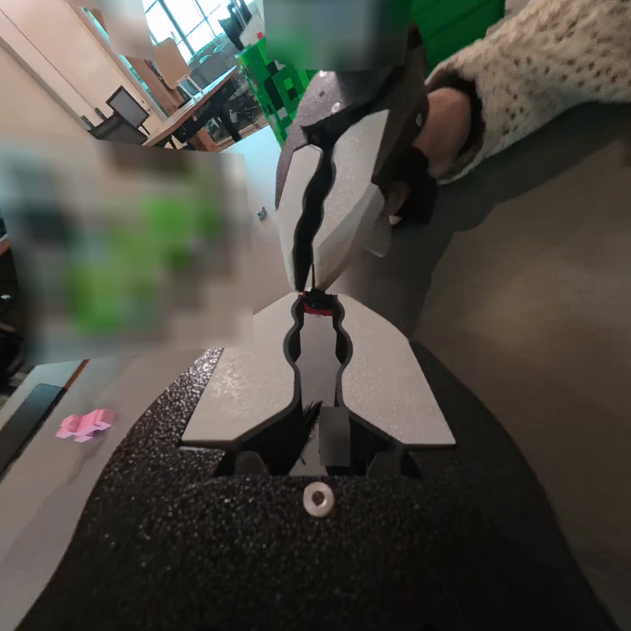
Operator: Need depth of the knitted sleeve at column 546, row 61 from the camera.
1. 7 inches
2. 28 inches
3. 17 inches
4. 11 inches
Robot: 1
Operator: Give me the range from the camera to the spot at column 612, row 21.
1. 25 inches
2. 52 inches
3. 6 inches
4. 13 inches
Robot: 3
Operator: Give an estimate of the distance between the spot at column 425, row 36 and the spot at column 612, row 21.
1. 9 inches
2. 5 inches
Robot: 1
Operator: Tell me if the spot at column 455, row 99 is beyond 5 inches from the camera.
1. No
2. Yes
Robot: 2
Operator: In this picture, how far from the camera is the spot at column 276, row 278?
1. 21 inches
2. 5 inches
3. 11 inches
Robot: 3
